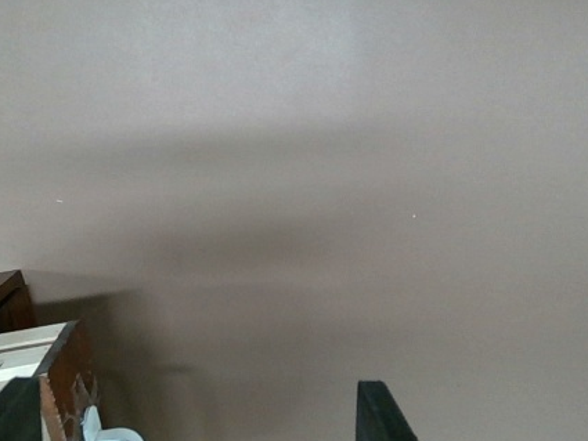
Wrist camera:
Please state the horizontal and vertical adjustment that aligns the gripper's axis with the white handle. (Unit: inches) No need to be exact.

left 3 inches, down 6 inches

depth of the white handle
(Unit: inches) No need to be exact.

15 inches

